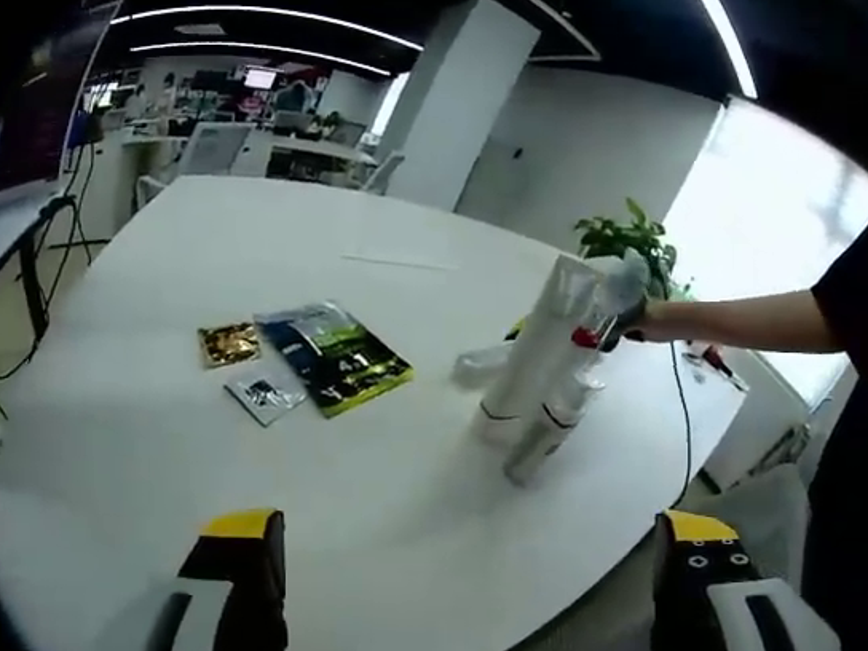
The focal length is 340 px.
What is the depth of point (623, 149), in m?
2.27
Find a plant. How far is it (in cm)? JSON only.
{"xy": [608, 238], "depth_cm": 99.6}
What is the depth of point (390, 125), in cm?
257.6
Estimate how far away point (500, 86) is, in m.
2.27
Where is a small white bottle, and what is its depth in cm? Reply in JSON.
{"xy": [562, 412], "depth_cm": 24.7}
